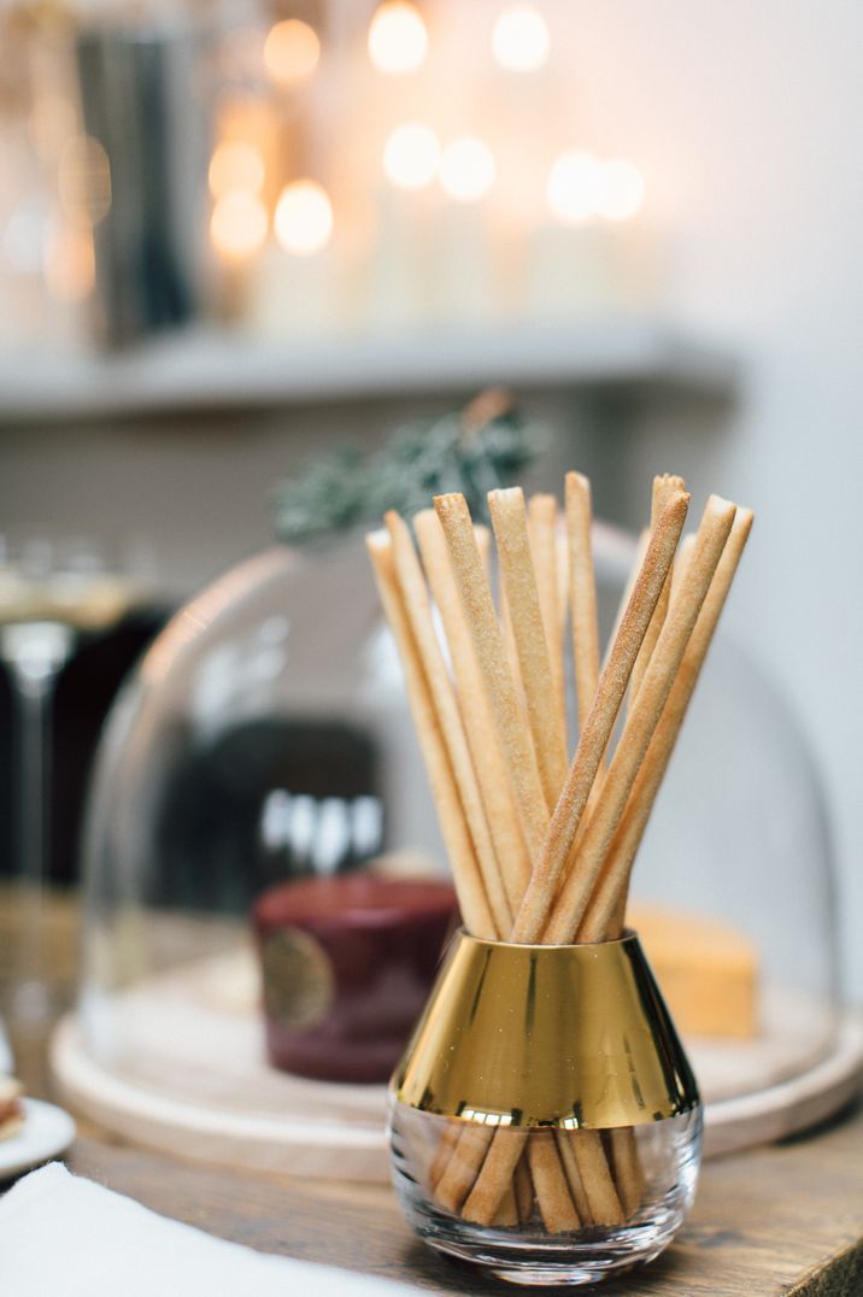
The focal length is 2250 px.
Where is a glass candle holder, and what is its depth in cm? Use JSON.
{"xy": [545, 1111], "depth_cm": 58.0}
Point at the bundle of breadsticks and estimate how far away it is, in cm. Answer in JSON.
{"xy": [528, 773], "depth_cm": 60.3}
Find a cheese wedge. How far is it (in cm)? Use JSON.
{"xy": [700, 972], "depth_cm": 78.8}
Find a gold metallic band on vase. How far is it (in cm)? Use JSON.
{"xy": [546, 1039], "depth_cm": 58.6}
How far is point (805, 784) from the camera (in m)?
0.876
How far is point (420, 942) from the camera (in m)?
0.765
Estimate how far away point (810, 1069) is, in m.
0.776
